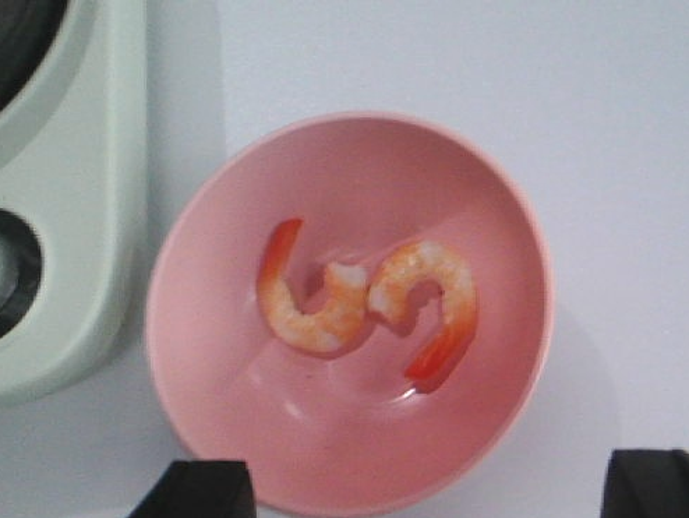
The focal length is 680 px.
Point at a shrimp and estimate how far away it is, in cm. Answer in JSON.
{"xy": [324, 331], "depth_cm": 27.1}
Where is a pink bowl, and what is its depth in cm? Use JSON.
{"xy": [336, 439], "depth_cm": 25.4}
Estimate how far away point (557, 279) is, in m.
0.277
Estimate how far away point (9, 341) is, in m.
0.234
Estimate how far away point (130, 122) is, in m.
0.266
